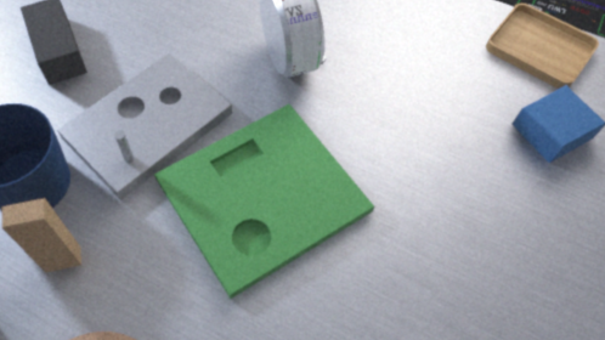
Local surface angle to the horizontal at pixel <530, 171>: 0°
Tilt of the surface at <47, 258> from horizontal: 90°
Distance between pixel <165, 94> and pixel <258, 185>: 5.1 in
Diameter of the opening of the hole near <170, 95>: 0.8 in
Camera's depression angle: 59°
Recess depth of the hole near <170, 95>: 0.4 in
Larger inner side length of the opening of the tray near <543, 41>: 3.2 in
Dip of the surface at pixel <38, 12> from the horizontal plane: 0°
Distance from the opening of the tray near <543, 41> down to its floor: 0.3 in
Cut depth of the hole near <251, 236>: 0.3 in
